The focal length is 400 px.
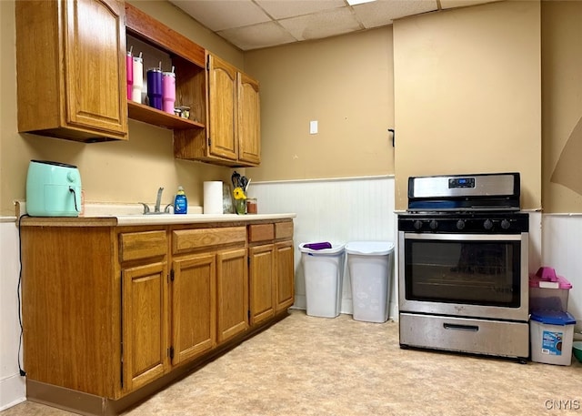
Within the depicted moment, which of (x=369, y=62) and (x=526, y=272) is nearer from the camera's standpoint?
(x=526, y=272)

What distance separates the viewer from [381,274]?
10.8ft

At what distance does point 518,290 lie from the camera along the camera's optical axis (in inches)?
97.2

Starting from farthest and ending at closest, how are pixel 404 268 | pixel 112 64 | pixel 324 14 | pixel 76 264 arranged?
pixel 324 14 > pixel 404 268 > pixel 112 64 > pixel 76 264

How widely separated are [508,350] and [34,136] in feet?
9.87

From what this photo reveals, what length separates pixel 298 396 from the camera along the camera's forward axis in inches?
79.2

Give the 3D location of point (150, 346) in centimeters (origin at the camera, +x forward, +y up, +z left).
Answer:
(195, -68, 69)

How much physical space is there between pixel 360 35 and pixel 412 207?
1692mm

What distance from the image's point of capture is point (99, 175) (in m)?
2.44

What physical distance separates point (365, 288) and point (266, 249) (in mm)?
912

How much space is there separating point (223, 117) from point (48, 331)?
192cm

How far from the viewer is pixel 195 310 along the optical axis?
2268 mm

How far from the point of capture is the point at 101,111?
2.10 m

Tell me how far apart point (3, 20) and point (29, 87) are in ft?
1.18

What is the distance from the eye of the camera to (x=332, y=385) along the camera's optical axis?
2.13m

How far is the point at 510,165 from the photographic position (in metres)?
3.03

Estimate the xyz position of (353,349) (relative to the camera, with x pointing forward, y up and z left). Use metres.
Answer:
(2.69, -0.96, -0.42)

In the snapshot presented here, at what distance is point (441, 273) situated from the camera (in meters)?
2.66

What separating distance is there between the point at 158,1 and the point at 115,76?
3.62 feet

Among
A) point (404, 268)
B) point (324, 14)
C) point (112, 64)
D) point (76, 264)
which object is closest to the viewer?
point (76, 264)

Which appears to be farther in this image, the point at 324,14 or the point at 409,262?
the point at 324,14

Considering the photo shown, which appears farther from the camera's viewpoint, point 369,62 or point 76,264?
point 369,62

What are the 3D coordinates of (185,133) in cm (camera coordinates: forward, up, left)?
(307, 58, 82)
